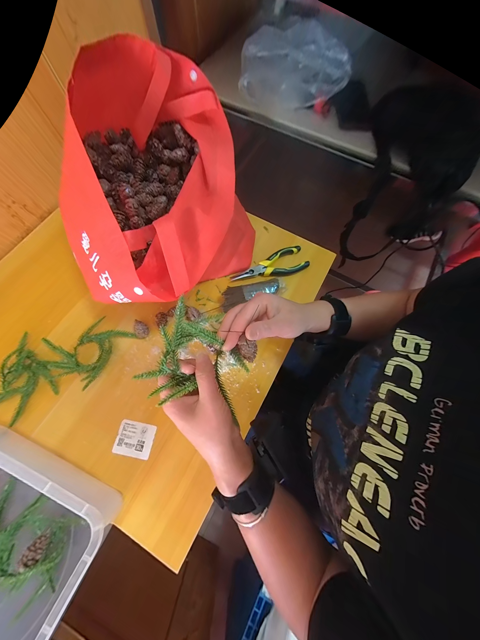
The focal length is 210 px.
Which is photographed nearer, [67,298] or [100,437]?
[100,437]

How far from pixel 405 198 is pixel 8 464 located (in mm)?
953

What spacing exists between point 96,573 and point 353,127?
108.1 centimetres

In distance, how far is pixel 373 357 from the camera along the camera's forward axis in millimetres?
232

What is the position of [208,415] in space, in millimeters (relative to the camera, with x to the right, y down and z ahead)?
(-30, 91, 202)

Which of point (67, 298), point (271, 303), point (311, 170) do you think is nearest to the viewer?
point (271, 303)

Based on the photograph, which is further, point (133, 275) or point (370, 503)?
point (133, 275)

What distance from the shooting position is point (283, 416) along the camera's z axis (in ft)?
1.30

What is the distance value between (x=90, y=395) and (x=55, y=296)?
23.2cm

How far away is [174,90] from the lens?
0.37 meters

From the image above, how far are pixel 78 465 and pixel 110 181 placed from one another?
471 mm

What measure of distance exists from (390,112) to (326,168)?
0.16 m

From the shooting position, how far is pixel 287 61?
1.490 feet

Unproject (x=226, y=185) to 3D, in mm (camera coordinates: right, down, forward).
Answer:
(-21, -211, 334)

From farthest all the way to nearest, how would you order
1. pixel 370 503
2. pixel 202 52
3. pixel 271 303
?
pixel 202 52, pixel 271 303, pixel 370 503

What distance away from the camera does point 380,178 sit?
51.3 centimetres

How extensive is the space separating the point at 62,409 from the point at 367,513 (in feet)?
1.42

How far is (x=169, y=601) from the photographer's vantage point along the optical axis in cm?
45.0

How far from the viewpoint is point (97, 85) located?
0.34m

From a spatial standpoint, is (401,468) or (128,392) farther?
(128,392)

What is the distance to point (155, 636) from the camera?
395 mm

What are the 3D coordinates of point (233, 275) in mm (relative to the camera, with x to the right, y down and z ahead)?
(-13, -89, 428)

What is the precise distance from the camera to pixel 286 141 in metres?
0.53
